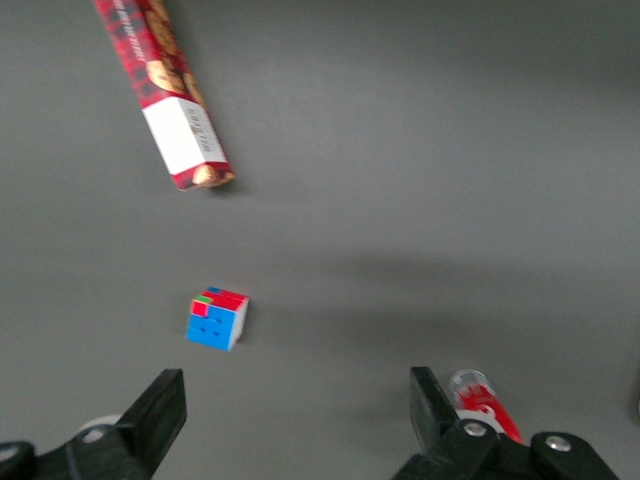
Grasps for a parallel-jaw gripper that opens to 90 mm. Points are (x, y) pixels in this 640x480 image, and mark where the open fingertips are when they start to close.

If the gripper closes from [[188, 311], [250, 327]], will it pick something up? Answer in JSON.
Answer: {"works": true}

